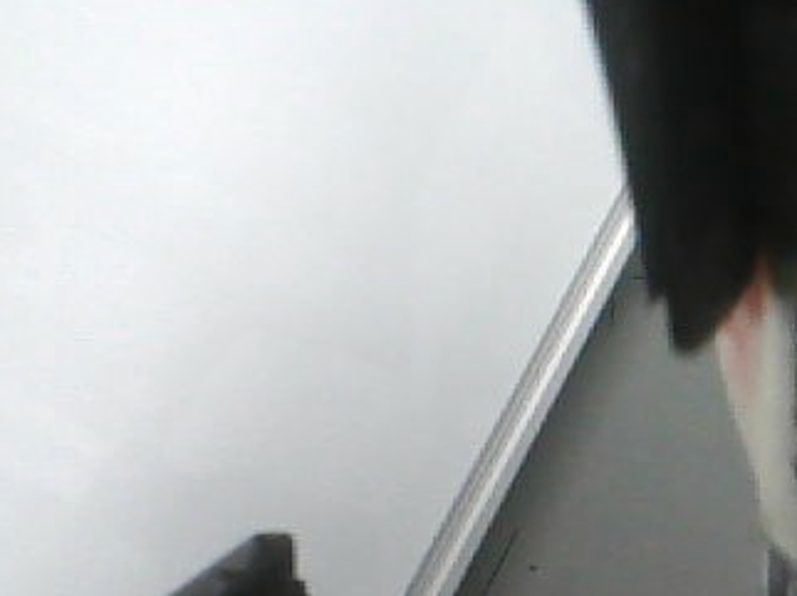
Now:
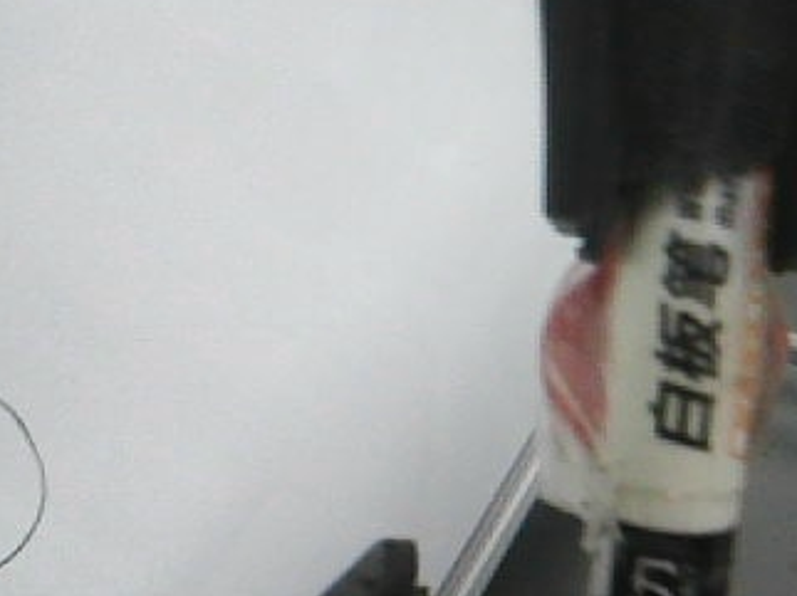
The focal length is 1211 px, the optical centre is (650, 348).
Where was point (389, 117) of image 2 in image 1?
out of view
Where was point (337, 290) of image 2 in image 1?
[316, 200]
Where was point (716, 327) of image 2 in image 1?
moved
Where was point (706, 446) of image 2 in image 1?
moved
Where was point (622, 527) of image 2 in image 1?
moved
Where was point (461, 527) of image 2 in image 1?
[467, 460]
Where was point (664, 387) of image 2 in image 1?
moved
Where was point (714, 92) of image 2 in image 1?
moved
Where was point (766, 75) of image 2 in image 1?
moved
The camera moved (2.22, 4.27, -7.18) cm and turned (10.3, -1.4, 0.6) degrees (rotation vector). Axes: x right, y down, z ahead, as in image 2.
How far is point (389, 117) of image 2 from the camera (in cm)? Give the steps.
Same point in image 1: out of view, so can't triangulate
Estimated depth ≈ 44.8 cm
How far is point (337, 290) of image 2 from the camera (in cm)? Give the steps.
Same point in image 1: (316, 200)
Lens distortion: small
Corrected for the turn = (316, 200) rotated by (-10.3, 1.4, -0.6) degrees = (349, 422)
Shift in y = 422 - 290 = 132 px
Pixels from centre = 422 - 348 = 74 px
Depth = (focal length * move down - pixels from centre * move ahead) / shift = (1211 * 4.27 - 74 * (-7.18)) / 132 = (5170.97 - (-531.32)) / 132 = 5702.29 / 132 = 43.2 cm
